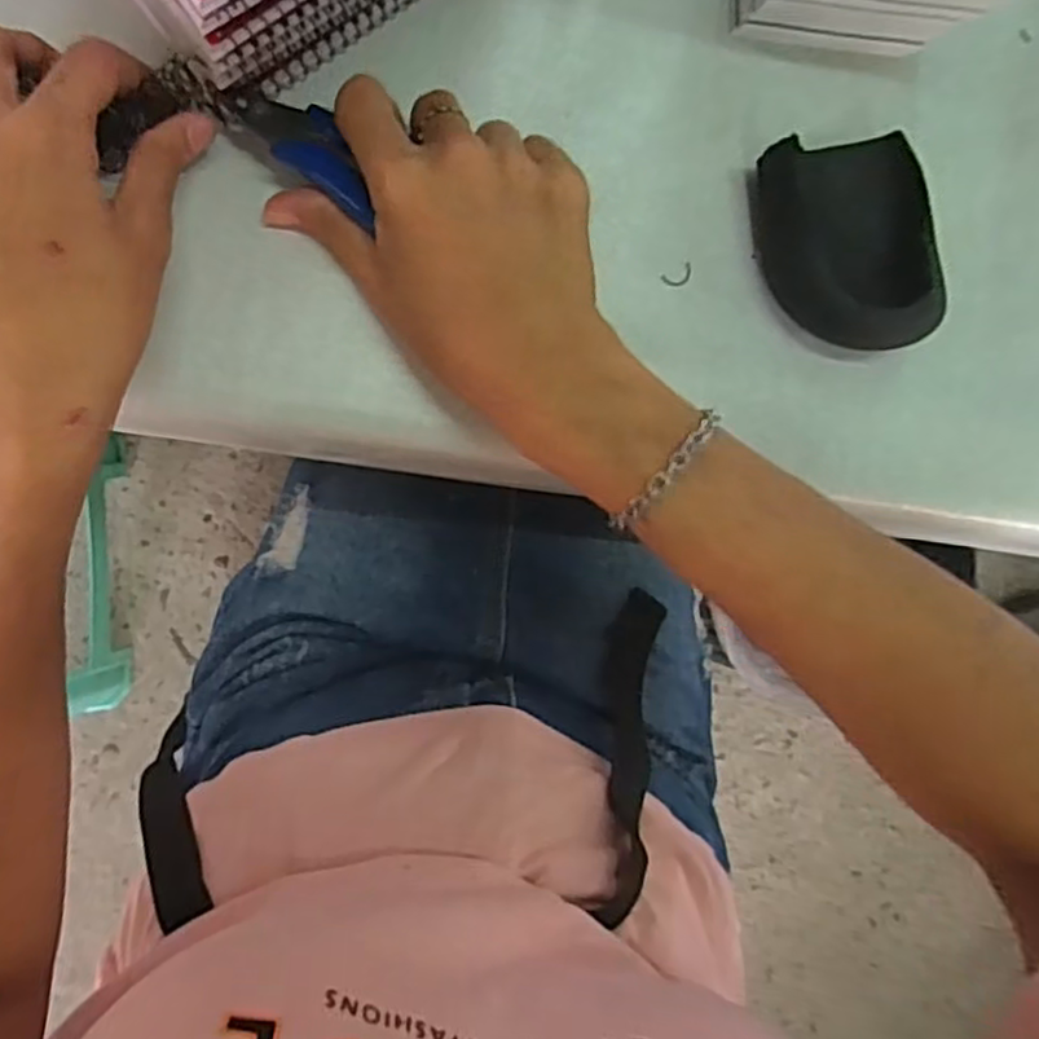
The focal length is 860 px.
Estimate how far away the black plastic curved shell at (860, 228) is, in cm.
34.7
